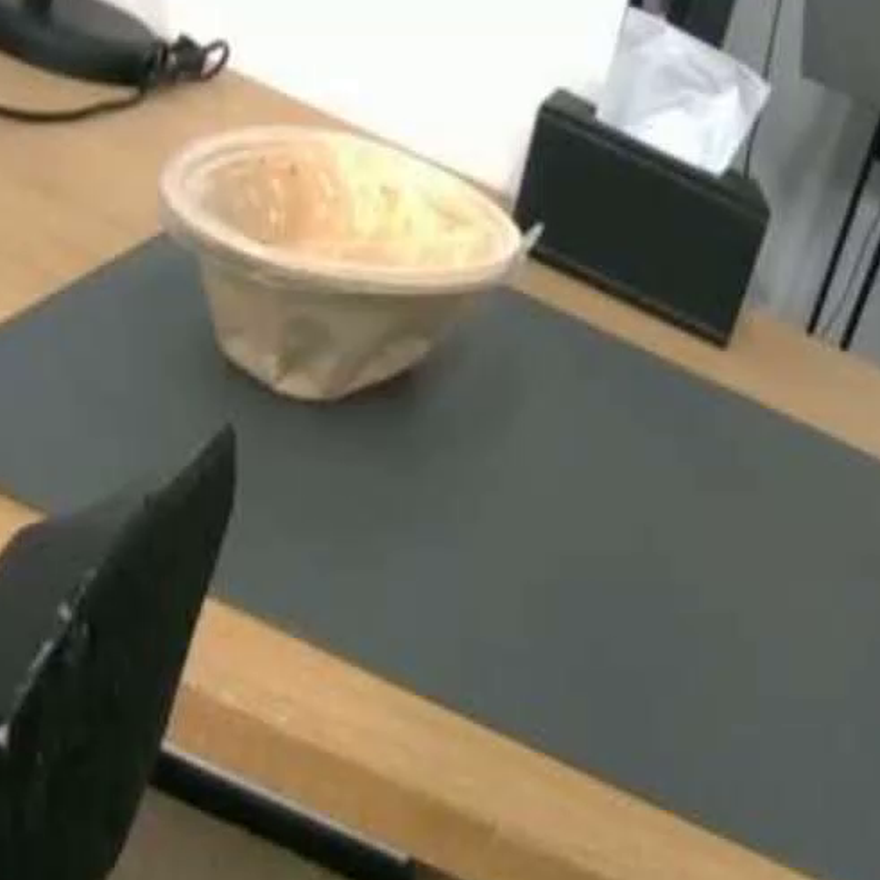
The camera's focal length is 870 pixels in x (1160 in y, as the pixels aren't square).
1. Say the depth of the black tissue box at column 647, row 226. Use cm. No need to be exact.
Roughly 71 centimeters.
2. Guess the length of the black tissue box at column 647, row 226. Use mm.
Roughly 193 millimeters.
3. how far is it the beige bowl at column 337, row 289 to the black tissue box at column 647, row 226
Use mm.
Roughly 400 millimeters.
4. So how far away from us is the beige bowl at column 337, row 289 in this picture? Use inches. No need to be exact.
Roughly 14 inches.
